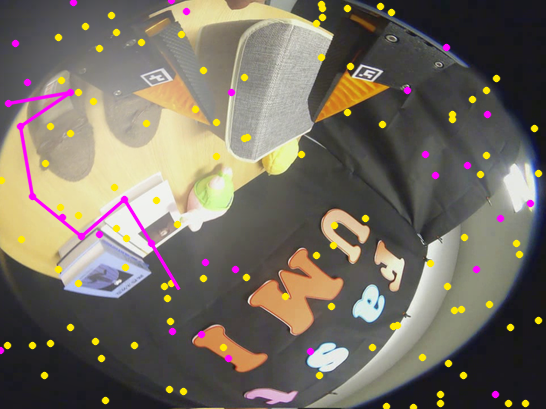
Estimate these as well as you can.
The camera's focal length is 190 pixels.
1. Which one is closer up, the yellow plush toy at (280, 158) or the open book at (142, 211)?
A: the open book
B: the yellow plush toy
A
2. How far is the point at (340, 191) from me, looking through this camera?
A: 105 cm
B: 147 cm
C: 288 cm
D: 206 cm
A
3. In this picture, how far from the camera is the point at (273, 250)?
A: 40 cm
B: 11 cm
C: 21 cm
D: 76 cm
D
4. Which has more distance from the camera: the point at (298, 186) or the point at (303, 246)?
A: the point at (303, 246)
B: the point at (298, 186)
B
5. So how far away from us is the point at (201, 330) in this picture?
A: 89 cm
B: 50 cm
B
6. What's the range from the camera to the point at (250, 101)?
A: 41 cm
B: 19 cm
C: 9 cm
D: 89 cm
B
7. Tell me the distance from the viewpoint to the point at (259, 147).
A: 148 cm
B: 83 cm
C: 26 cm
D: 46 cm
C
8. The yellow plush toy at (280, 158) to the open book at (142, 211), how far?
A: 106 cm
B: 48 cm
B
